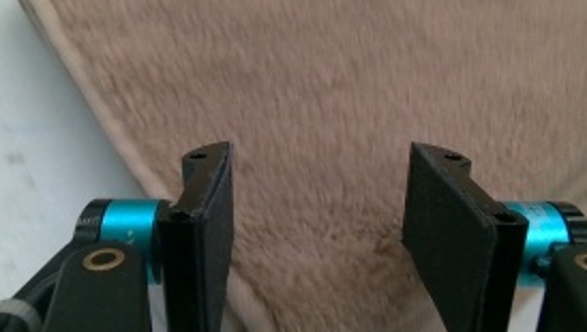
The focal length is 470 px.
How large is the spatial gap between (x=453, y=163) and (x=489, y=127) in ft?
0.213

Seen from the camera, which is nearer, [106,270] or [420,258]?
[106,270]

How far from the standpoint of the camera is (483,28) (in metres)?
0.180

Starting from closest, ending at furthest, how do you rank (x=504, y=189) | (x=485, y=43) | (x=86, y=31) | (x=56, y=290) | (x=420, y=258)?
(x=56, y=290) → (x=420, y=258) → (x=504, y=189) → (x=86, y=31) → (x=485, y=43)

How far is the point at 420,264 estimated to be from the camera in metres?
0.095

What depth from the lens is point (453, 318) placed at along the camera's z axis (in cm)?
8.1

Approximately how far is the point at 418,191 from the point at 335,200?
0.027m

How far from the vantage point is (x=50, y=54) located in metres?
0.166

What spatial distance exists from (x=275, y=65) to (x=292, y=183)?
0.174 ft

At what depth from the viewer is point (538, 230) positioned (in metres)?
0.079

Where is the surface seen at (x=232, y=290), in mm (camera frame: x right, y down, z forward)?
(-12, 25, 94)

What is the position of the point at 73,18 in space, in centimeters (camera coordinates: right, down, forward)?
(-7.6, -5.1, 15.5)

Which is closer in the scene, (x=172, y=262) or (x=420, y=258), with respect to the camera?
(x=172, y=262)

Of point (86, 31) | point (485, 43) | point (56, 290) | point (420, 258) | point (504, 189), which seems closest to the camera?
point (56, 290)

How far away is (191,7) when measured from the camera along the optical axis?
0.166 metres

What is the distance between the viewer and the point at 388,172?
0.423 ft

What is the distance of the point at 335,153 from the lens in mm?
131

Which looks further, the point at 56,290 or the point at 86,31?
the point at 86,31

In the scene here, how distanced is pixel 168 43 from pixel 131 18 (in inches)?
0.68

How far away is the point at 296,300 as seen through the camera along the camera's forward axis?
96 mm

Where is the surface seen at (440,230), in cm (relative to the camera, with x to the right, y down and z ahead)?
(2.7, 1.2, 8.7)

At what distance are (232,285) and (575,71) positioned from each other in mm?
151

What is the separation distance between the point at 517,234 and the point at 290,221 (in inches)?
2.11
